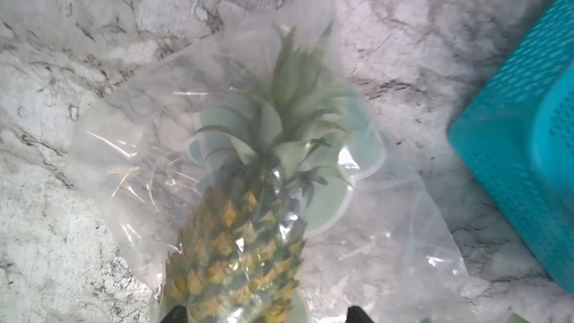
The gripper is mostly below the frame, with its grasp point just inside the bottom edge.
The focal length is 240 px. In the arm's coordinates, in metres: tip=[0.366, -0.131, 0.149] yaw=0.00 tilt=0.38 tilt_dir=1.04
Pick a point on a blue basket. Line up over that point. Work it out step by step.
Blue basket: pixel (524, 137)
Spot straight below the gripper: (232, 214)
Offset right in the image: about 0.189 m
Offset up in the image: about 0.068 m
Image right, in the arm's axes = (cos(yaw), sin(yaw)) = (cos(0.00), sin(0.00)) = (1.000, 0.000)
Image up, in the arm's axes = (-sin(yaw), cos(yaw)) = (0.000, 1.000)
Move = offset right * image right + offset up * image up = 0.189 * (1.000, 0.000) + 0.068 * (0.000, 1.000) = (0.189, 0.068) m
Goal = tip + move = (0.366, -0.131) + (0.189, 0.068) = (0.555, -0.063) m
Distance to move = sqrt(0.189^2 + 0.068^2) = 0.201 m
Lined up before the move (within 0.02 m)? 0.201 >= 0.02, so no
